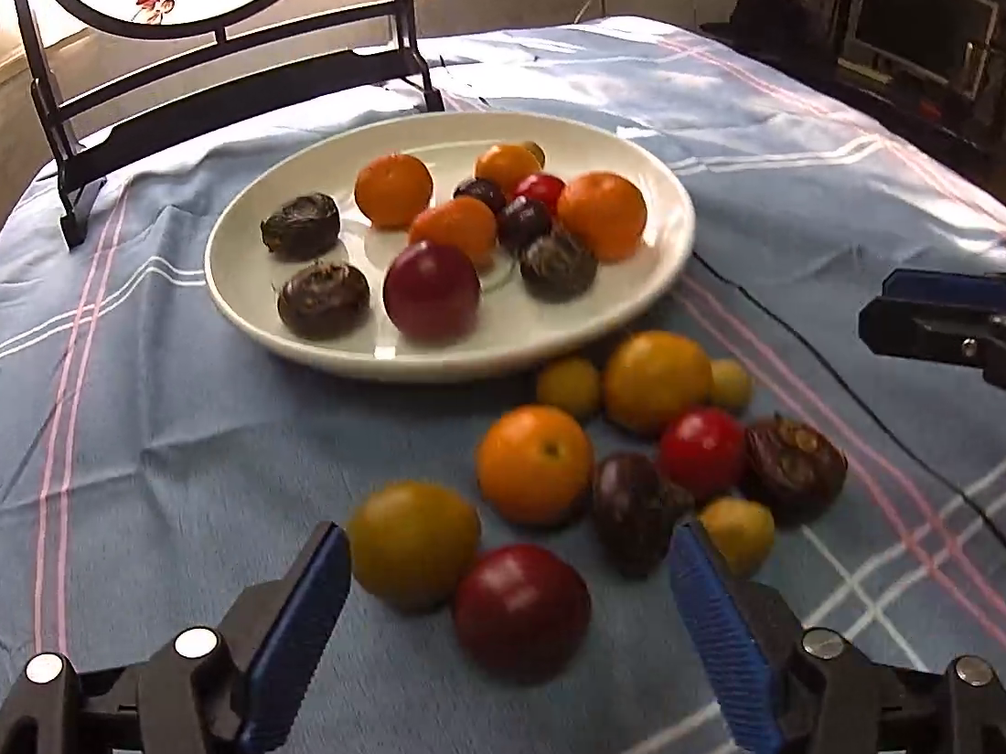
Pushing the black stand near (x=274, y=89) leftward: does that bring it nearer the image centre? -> no
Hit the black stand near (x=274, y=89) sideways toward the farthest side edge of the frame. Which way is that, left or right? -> right
